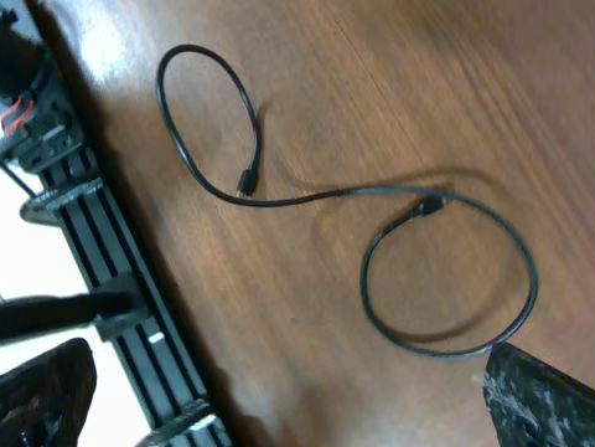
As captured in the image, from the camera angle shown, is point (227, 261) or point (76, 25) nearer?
point (227, 261)

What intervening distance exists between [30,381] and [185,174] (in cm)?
32.1

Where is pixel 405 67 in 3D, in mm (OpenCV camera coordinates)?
(98, -141, 365)

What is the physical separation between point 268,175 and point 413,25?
0.192 meters

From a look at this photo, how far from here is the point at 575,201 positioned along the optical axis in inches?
13.21

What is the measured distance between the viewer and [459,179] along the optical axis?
0.349 meters

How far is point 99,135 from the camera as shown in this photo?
39.5cm

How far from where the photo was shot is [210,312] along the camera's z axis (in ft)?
1.188

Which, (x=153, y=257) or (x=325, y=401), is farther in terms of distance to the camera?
(x=153, y=257)

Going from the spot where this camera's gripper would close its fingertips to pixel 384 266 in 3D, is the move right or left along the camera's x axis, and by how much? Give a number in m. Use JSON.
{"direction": "right", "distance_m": 0.077}

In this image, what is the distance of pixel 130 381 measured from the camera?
34.4 centimetres

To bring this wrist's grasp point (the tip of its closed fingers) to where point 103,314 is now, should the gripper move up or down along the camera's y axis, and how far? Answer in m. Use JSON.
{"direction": "down", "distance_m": 0.035}

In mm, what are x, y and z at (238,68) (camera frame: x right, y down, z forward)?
(-57, -148, 384)

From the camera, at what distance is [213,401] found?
13.49 inches

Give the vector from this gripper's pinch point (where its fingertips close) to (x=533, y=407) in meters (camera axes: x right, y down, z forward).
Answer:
(0.048, 0.002, -0.016)

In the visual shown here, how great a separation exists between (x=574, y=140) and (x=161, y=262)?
1.238ft

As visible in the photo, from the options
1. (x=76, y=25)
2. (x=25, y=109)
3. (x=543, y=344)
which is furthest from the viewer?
(x=76, y=25)

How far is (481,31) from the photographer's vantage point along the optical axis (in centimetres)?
36.1

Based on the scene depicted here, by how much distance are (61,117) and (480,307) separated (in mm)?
403

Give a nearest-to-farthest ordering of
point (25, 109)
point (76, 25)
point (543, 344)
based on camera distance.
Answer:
1. point (543, 344)
2. point (25, 109)
3. point (76, 25)

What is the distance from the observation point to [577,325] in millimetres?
325

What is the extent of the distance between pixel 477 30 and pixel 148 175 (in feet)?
1.089

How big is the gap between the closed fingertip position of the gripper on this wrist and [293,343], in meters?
0.265

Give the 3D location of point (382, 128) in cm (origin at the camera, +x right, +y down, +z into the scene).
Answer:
(7.6, -8.5, 36.1)

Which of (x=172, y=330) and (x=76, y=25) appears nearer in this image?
(x=172, y=330)

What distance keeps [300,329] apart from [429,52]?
0.896 ft

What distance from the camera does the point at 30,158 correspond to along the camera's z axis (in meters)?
0.368
